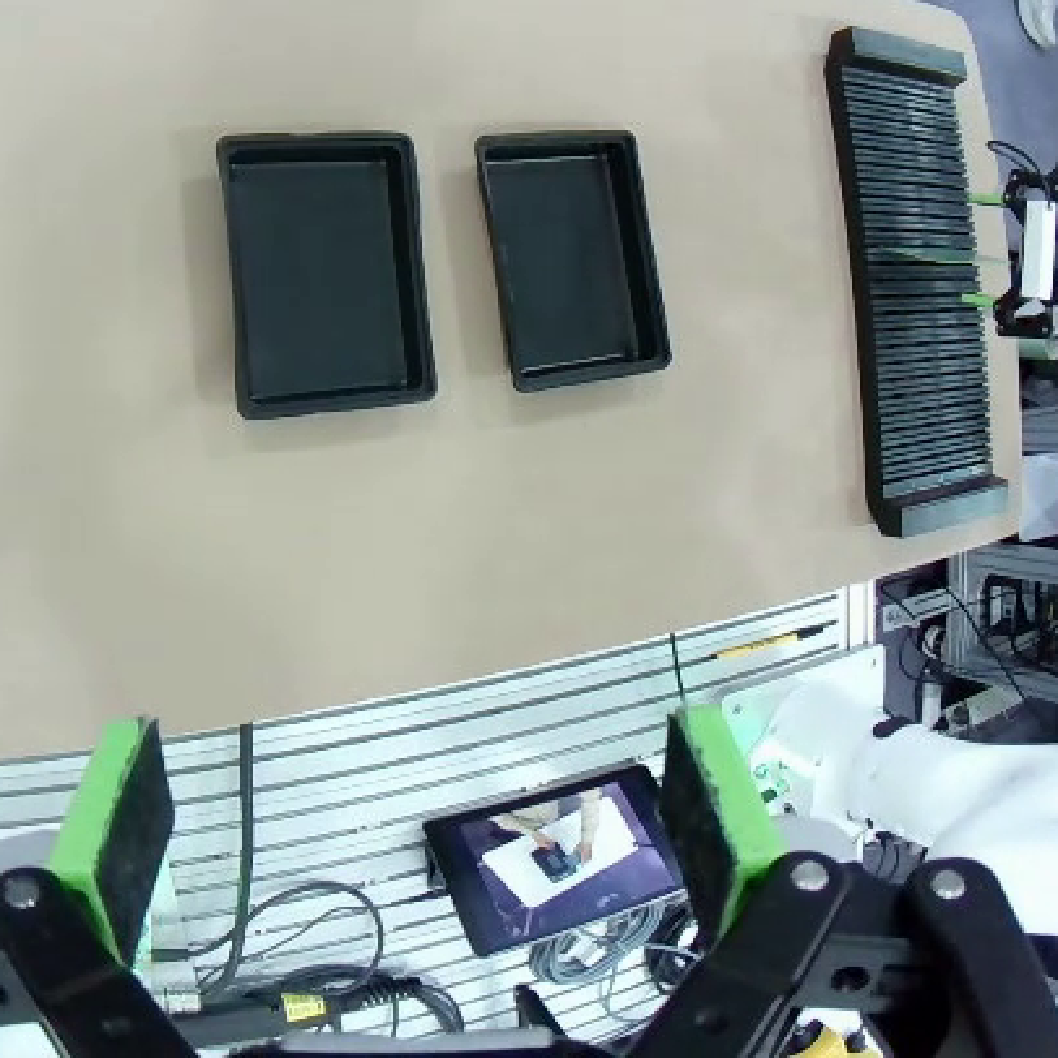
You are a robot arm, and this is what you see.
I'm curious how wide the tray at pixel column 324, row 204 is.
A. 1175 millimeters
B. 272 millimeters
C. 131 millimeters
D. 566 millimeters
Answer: C
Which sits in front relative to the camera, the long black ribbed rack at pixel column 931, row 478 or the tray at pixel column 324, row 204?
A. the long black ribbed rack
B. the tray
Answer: B
